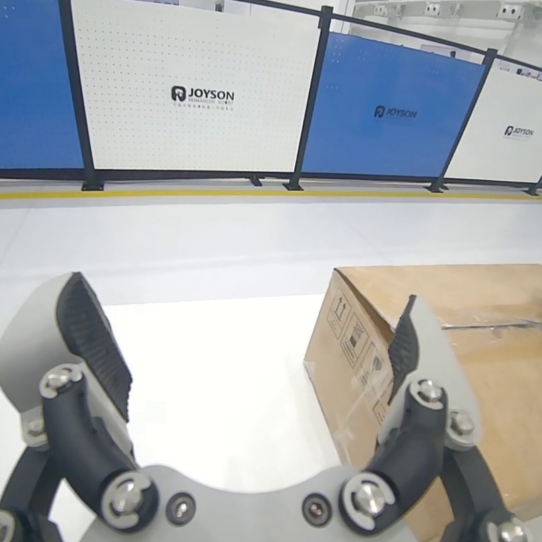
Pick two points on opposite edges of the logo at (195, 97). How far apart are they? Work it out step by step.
Physical span: about 40.8 cm
Edges: (171, 95), (233, 101)
Span in pixels = sqrt((233 - 171)^2 + (101 - 95)^2) = 62 px
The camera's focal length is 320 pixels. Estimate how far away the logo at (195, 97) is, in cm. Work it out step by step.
Depth = focal length * physical span / span in pixels = 320 * 40.8 / 62 = 210.6 cm
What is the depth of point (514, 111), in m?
2.719
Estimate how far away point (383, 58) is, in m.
2.210
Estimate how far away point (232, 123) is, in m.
2.239
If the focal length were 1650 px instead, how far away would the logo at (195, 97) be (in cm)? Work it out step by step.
Depth = focal length * physical span / span in pixels = 1650 * 40.8 / 62 = 1085.8 cm
